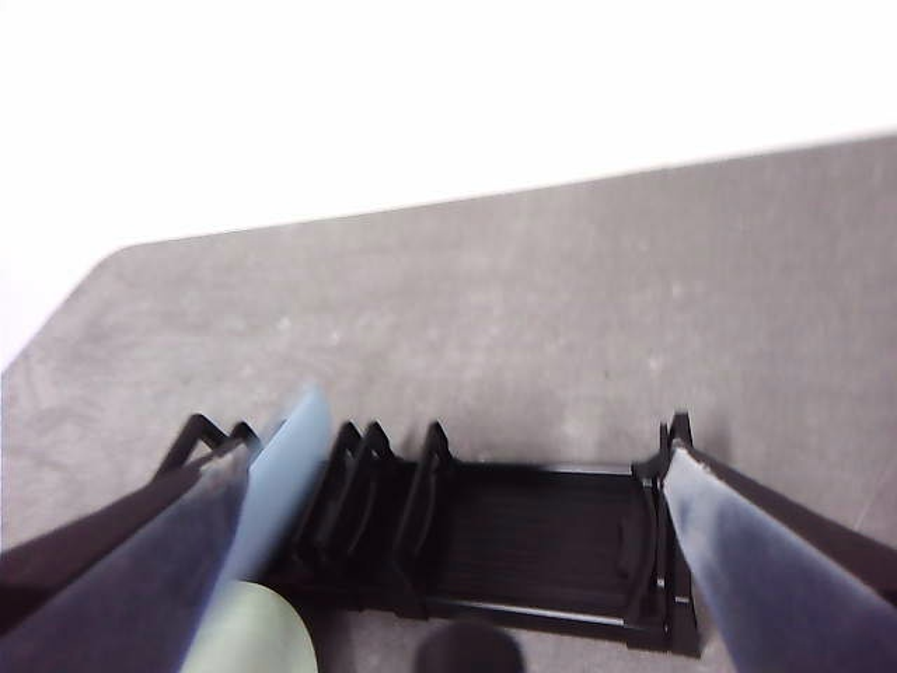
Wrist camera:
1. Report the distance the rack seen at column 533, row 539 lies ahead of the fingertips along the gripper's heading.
25 cm ahead.
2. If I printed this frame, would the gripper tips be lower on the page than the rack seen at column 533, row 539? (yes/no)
No.
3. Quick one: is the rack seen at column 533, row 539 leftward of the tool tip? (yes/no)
No.
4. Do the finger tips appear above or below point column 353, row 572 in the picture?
The finger tips appear above point column 353, row 572 in the picture.
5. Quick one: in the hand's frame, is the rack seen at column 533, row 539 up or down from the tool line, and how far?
It's 22 cm down in the gripper's frame.
